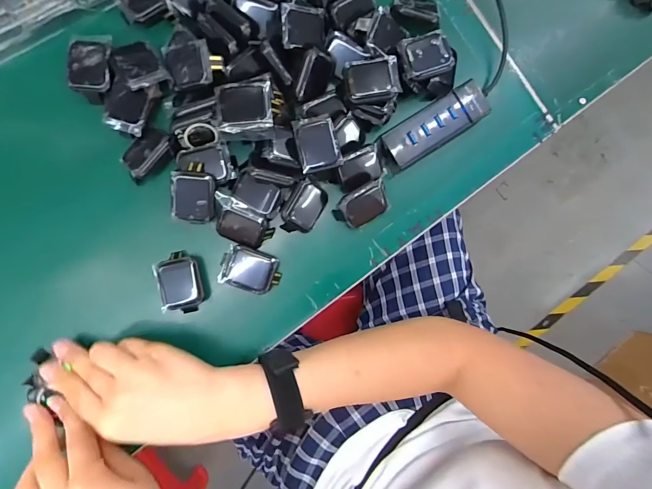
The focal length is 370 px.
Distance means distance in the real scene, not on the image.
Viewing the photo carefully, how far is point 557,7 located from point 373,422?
538 millimetres

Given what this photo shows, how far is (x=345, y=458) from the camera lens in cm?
43.6

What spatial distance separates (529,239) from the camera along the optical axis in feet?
4.041

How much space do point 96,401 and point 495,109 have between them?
419 millimetres

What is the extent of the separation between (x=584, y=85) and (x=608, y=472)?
0.366 meters

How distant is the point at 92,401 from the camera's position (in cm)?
27.3

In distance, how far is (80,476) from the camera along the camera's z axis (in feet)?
0.878

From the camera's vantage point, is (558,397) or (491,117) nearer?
(558,397)

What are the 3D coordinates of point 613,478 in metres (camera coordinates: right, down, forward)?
(0.168, 0.137, 0.218)

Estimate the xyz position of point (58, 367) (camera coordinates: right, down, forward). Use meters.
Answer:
(-0.217, 0.099, 0.302)

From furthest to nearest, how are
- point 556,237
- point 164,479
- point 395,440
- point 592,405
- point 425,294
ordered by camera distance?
point 556,237
point 164,479
point 425,294
point 395,440
point 592,405

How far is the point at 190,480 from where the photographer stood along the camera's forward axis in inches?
39.56

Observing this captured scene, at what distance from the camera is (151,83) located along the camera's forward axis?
0.310 metres

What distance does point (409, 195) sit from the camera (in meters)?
0.365

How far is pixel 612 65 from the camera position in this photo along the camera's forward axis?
0.387 meters

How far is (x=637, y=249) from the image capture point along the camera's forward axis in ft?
4.053

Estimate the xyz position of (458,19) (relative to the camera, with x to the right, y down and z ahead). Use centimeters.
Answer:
(13.0, -22.1, 36.6)

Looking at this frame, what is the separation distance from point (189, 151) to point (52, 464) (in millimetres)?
264

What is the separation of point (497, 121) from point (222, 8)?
0.273 m

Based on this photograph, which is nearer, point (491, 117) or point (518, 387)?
point (518, 387)

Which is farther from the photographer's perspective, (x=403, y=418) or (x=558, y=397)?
(x=403, y=418)

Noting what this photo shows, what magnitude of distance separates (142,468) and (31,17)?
374 mm

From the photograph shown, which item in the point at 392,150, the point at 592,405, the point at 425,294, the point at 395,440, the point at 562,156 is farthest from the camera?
the point at 562,156
